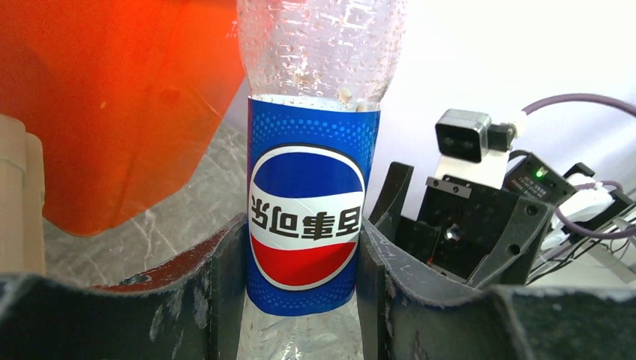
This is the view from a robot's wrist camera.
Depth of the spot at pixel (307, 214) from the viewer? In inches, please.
4.3 in.
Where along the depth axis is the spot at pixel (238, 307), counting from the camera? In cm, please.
11.2 cm.
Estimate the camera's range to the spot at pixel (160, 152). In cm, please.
42.3 cm.
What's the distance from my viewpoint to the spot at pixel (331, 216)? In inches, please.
4.3 in.
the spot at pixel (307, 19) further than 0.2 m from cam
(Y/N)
N.
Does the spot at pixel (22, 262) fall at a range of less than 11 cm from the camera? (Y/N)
N.
